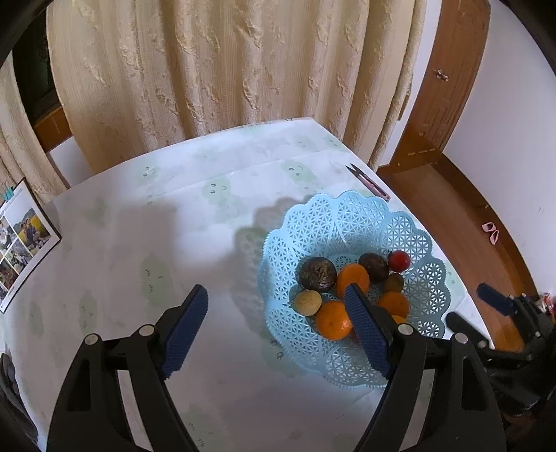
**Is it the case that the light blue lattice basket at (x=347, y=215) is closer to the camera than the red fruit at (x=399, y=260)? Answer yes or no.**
No

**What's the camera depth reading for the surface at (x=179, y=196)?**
From the lens, the surface at (x=179, y=196) is about 301 millimetres away.

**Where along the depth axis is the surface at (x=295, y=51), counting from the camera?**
From the look of it, the surface at (x=295, y=51) is 496 millimetres from the camera.

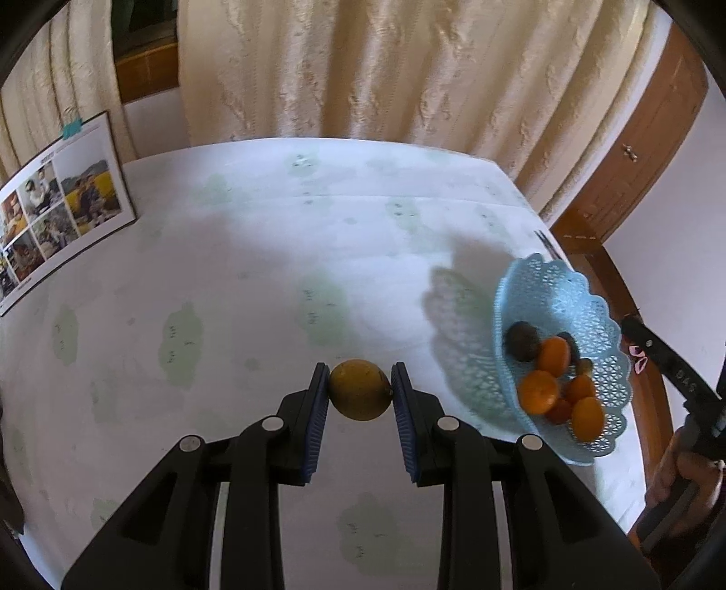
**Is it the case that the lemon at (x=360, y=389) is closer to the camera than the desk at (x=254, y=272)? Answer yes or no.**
Yes

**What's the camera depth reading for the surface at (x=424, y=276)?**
From the lens, the surface at (x=424, y=276) is about 270 millimetres away.

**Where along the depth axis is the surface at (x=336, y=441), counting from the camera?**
From the look of it, the surface at (x=336, y=441) is 179 millimetres from the camera.

